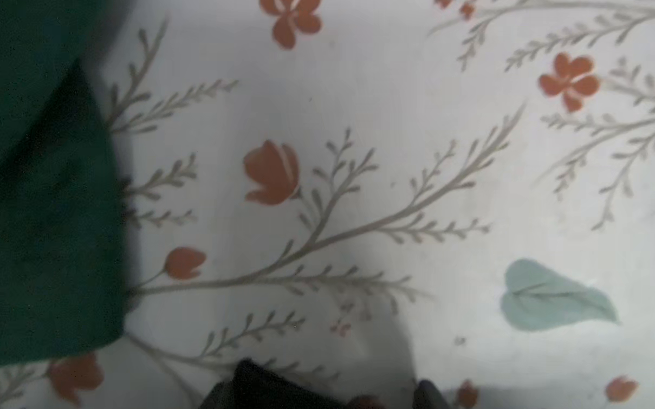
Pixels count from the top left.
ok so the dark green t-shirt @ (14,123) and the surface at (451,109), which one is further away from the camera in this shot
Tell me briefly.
Looks like the surface at (451,109).
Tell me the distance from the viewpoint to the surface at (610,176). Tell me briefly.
The surface at (610,176) sits about 0.098 meters away.
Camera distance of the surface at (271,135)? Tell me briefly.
The surface at (271,135) sits about 0.095 meters away.
